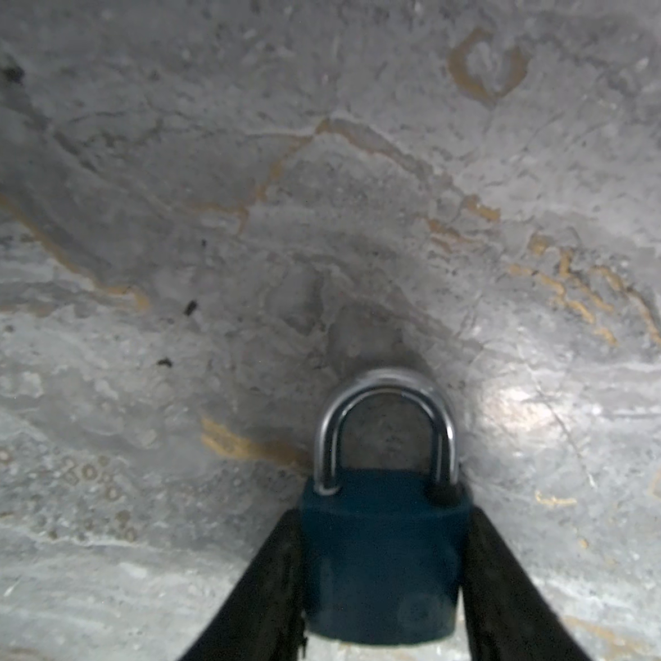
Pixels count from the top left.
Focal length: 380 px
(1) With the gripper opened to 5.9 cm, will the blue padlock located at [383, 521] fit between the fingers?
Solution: Yes.
